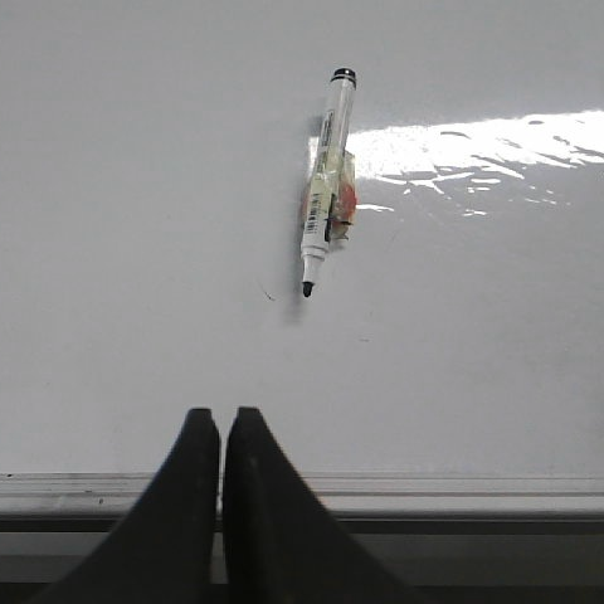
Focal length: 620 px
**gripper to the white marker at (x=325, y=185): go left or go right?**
right

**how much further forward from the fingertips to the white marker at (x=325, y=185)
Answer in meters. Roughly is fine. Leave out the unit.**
0.23

